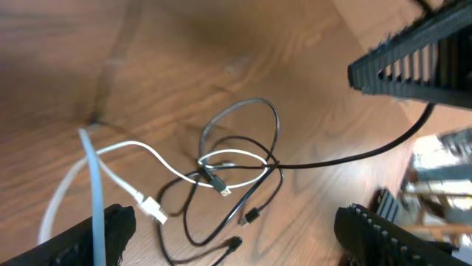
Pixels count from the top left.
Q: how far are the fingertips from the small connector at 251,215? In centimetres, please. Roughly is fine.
29 cm
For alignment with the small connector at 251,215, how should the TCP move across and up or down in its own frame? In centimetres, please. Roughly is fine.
right 2 cm, then down 21 cm
